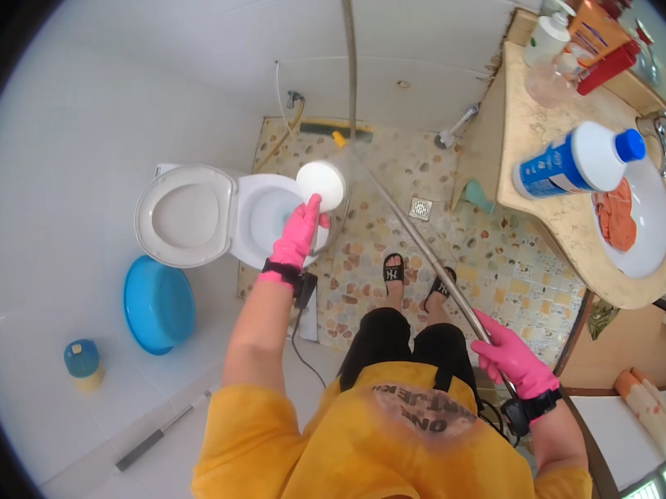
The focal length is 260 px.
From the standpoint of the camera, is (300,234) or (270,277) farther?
(300,234)

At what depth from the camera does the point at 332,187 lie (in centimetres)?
44.0

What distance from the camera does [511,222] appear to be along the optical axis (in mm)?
965

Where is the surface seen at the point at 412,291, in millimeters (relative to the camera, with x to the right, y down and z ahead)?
(377, 200, 1167)

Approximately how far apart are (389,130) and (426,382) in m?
1.095

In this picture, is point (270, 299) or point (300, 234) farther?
point (300, 234)

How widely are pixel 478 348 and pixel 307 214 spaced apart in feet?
1.252

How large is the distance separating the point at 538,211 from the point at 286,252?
1.484ft

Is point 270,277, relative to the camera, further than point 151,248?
No

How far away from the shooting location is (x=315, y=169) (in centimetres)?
43.2

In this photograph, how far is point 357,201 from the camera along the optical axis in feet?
3.939

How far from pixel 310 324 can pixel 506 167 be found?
1213 mm

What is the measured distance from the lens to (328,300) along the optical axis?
1.304m

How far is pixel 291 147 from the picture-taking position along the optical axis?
50.16 inches

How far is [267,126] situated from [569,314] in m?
1.983

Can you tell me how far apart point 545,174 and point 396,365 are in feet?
1.309

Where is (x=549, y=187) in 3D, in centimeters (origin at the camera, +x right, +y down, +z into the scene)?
(27.1, -8.5, 23.0)

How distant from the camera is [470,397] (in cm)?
34.4

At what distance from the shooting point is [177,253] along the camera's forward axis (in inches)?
30.21

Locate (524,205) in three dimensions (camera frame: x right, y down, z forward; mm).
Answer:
(320, -79, 338)

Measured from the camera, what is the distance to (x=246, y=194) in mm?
968
